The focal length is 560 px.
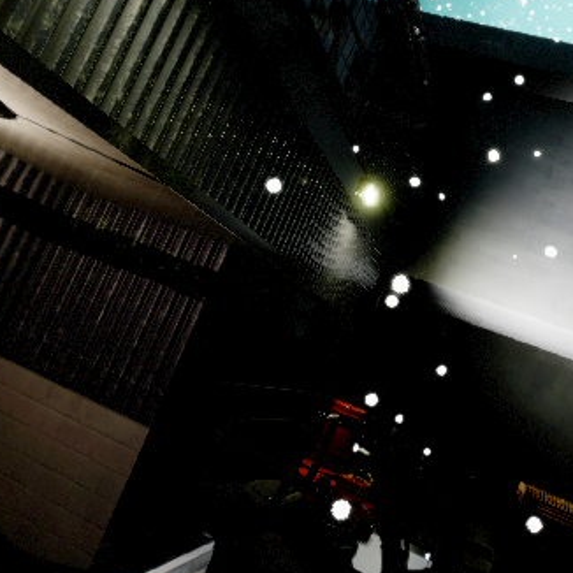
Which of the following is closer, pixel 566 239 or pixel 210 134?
pixel 210 134

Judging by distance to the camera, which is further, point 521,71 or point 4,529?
point 521,71

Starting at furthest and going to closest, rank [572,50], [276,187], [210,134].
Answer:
[572,50] → [210,134] → [276,187]

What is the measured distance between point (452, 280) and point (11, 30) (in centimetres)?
1029

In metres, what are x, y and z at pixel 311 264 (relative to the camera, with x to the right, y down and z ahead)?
(0.40, -0.31, 7.85)

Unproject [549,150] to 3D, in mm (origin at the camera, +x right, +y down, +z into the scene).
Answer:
(5913, -3062, 11848)

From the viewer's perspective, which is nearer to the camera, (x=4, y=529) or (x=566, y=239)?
(x=4, y=529)

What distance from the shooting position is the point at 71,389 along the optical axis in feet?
19.4

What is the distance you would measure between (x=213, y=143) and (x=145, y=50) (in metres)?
1.12

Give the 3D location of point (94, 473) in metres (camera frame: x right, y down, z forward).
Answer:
(-1.77, 1.77, 5.69)

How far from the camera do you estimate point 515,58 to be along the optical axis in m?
11.5

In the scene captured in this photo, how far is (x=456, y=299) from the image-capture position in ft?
42.3

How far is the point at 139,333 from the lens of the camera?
19.2 feet

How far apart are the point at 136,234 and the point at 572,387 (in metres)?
12.7

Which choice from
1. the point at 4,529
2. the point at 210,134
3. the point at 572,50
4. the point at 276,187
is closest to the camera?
the point at 276,187

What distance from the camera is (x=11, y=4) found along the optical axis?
3043 mm

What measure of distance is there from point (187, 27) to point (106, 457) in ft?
12.9

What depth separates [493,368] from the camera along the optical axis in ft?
49.3

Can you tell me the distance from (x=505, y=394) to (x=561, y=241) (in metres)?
5.21

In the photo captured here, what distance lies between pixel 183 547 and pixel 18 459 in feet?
7.60

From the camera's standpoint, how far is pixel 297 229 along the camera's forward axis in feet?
23.1

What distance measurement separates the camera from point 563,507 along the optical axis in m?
8.39

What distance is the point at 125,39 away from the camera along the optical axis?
3.73m
